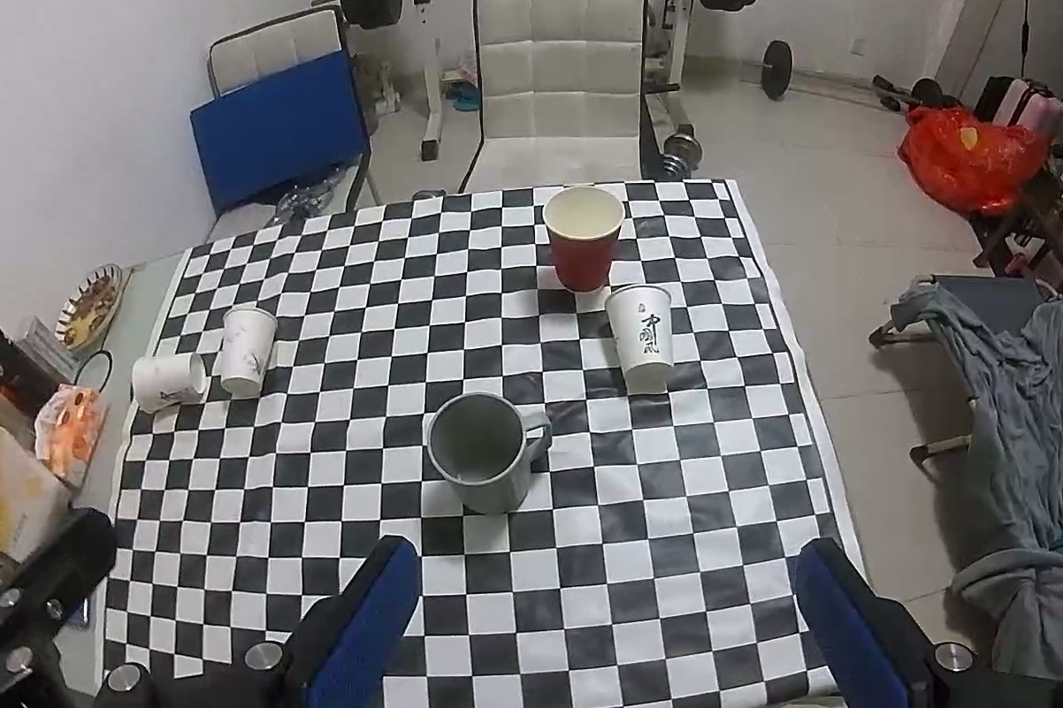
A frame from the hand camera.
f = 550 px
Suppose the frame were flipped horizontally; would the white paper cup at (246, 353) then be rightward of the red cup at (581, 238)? Yes
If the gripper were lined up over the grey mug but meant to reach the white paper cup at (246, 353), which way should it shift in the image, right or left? Left
